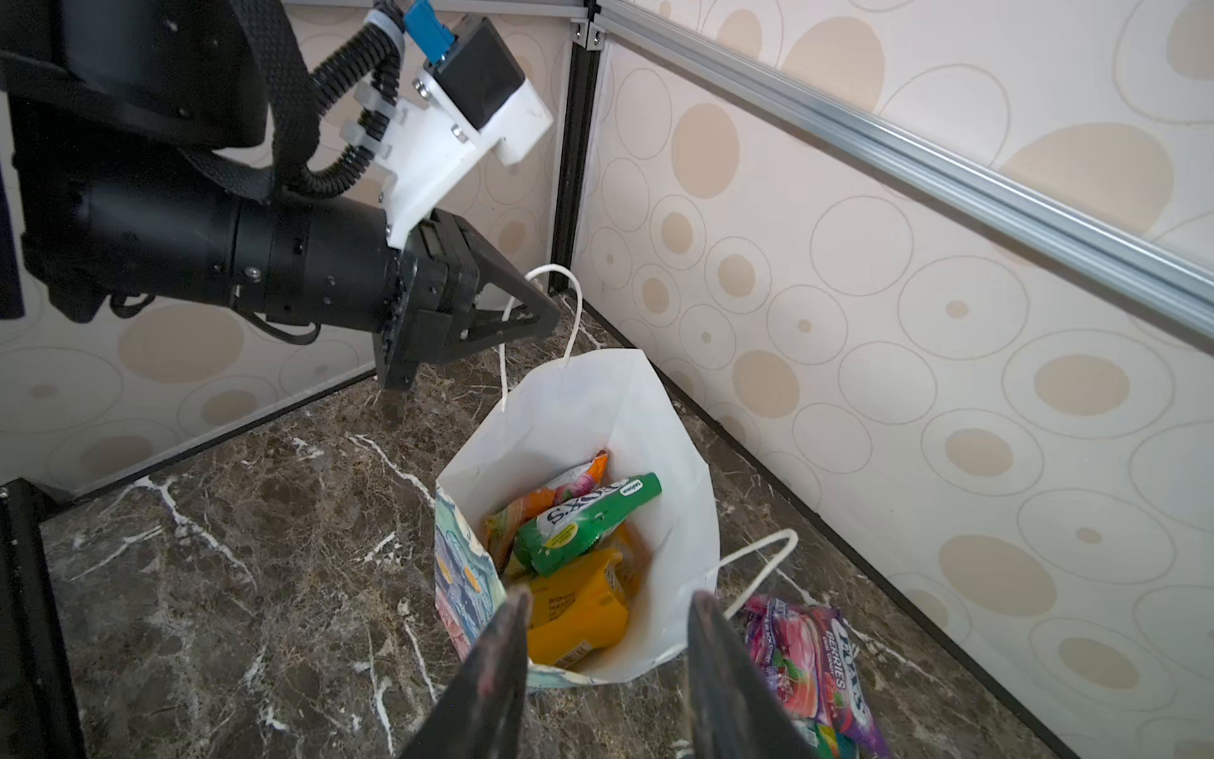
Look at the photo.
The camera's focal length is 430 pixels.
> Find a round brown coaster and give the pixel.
No round brown coaster visible.
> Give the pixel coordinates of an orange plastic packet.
<545, 500>
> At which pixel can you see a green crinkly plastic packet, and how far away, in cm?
<585, 519>, 37 cm
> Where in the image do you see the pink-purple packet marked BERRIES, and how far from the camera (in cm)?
<808, 656>, 45 cm
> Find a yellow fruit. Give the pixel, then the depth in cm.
Not in the image.
